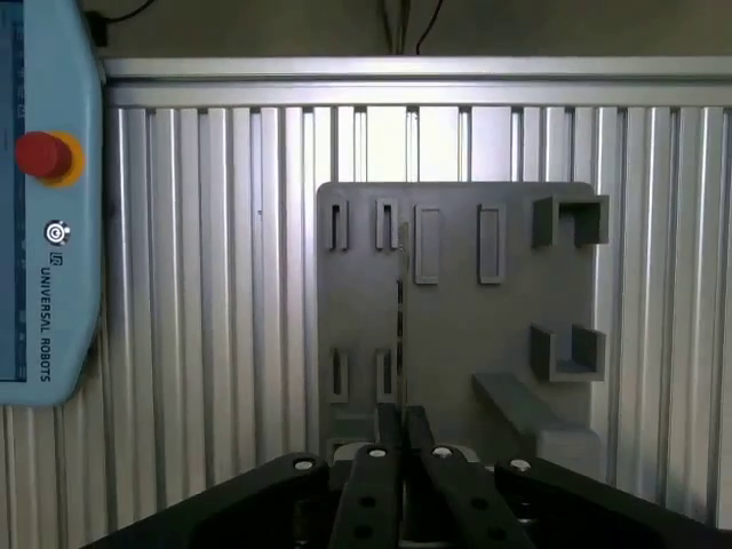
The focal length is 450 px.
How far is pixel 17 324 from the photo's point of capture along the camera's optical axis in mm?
314

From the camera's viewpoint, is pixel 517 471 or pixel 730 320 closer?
pixel 517 471

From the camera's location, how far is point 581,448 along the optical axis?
0.671 feet

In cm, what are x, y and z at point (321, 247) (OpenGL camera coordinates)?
(-3.2, 2.4, -33.6)

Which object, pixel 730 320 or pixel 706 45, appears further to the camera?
pixel 706 45

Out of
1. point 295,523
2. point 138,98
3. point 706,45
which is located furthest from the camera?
point 706,45

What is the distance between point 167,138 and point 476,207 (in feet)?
0.785

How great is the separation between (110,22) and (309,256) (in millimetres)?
1252

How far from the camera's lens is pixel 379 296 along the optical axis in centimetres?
33.8

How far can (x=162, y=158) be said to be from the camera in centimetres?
34.2

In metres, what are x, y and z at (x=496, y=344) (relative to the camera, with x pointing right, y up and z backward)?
(0.099, -0.049, -0.339)

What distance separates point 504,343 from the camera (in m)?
0.339

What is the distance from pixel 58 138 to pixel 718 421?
525mm

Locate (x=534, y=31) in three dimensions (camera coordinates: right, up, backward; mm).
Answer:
(429, 629, -1128)

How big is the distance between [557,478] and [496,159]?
286 mm

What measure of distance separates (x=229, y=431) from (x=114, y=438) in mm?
91

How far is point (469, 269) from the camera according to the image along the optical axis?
0.336m

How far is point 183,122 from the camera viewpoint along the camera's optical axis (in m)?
0.341

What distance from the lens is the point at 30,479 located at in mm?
354

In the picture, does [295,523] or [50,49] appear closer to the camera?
[295,523]

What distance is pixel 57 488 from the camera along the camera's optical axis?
355 millimetres

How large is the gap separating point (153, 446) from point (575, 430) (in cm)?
30.7

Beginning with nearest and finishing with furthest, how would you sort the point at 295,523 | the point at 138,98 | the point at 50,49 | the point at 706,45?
the point at 295,523 → the point at 50,49 → the point at 138,98 → the point at 706,45
